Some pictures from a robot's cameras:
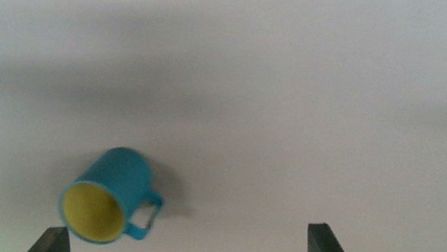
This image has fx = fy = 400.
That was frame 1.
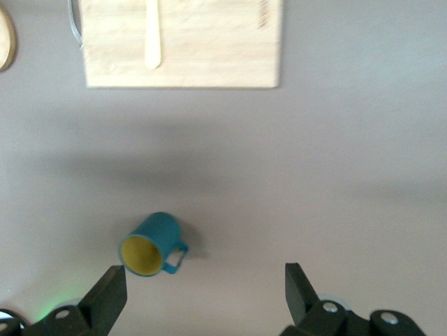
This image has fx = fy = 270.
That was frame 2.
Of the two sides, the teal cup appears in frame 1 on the left.
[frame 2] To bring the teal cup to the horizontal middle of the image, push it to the right.
